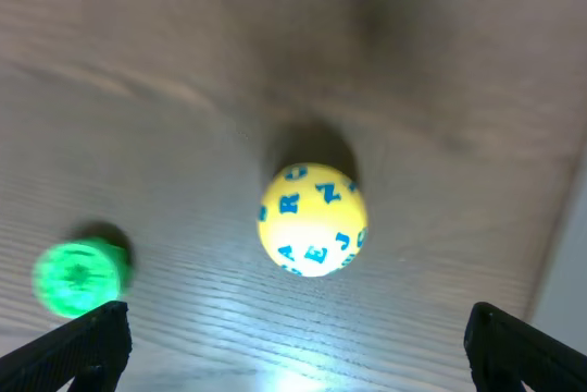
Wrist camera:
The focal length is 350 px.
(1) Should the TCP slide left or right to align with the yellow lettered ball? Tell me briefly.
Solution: Right!
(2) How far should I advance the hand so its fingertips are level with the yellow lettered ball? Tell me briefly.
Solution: Around 3.6 inches to go.
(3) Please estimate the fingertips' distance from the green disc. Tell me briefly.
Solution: Estimated at 7.5 inches.
